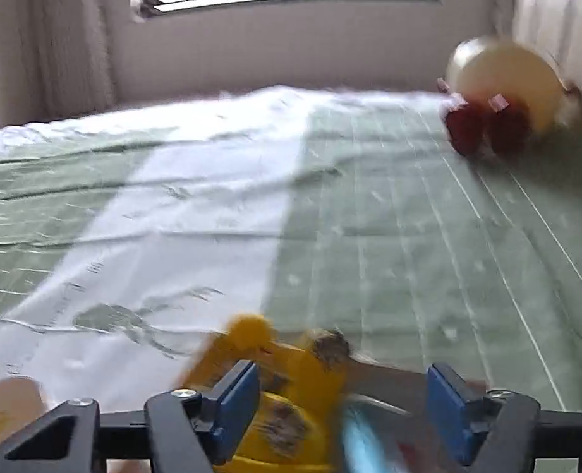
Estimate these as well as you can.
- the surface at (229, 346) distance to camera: 26.9 centimetres.
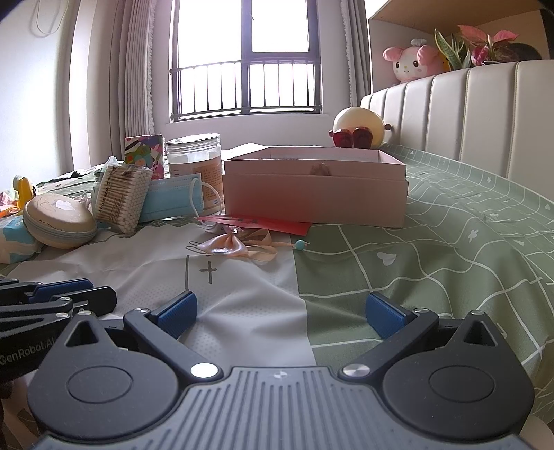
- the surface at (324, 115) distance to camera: 212.5 centimetres.
